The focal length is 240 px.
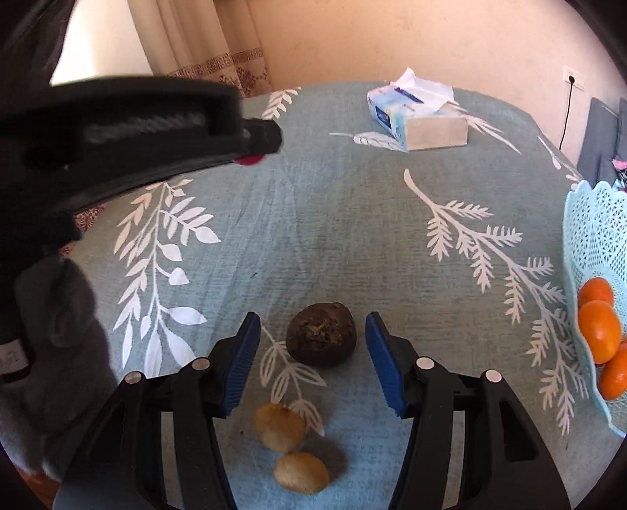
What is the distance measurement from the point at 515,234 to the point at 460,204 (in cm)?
5.9

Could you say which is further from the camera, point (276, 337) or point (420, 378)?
point (276, 337)

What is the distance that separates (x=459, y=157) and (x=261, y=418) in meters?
0.30

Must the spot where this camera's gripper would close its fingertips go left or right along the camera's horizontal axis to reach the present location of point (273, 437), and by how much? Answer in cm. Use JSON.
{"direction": "left", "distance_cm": 1.9}

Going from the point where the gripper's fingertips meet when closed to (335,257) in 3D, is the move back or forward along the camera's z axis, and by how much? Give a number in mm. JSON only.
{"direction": "forward", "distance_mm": 48}

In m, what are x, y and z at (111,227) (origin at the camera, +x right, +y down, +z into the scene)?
(-0.308, -0.047, 0.277)

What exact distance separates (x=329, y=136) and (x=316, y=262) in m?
0.20

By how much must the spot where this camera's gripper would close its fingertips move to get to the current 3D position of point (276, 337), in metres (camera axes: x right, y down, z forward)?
(-0.023, 0.015, 0.019)

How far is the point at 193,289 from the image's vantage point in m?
0.18

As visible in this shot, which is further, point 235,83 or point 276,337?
point 235,83

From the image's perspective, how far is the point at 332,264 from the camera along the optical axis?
174 mm

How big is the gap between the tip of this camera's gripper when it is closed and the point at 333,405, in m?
0.05

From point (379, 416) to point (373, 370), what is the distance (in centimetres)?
2.8

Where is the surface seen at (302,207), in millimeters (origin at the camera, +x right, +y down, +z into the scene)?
(-7, -46, 217)

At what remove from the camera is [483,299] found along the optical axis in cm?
13.0

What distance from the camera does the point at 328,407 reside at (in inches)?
4.54

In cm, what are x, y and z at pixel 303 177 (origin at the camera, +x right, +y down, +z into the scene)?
(-0.7, -8.4, 24.3)

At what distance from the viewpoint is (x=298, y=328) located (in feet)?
0.43

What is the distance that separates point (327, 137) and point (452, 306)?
25.3cm

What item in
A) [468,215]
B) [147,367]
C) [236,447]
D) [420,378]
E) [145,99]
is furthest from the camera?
[468,215]

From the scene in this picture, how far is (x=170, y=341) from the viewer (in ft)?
0.52

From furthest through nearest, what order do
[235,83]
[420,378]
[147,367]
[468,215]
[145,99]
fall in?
[235,83] > [468,215] > [147,367] > [420,378] > [145,99]

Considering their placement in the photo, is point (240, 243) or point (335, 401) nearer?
point (335, 401)

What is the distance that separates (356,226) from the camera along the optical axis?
190 millimetres

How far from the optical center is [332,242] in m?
0.19

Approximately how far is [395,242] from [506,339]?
0.11 metres

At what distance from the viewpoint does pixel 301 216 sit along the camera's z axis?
0.691ft
